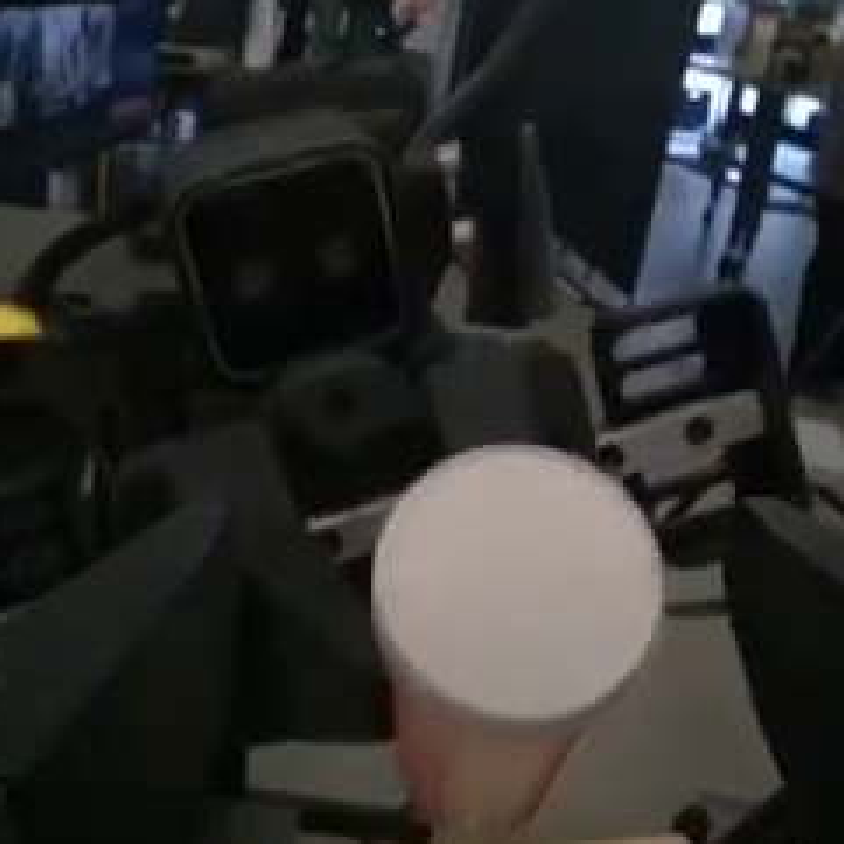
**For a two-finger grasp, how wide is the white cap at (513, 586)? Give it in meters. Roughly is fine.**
~0.02 metres.

